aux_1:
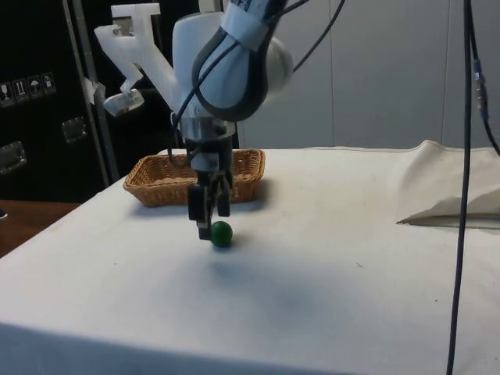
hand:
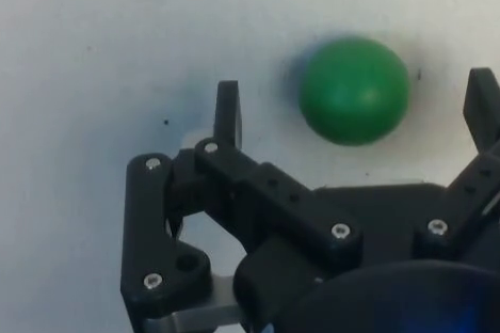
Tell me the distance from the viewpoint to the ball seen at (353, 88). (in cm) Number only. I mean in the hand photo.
23.8
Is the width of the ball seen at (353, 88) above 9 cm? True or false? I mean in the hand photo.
false
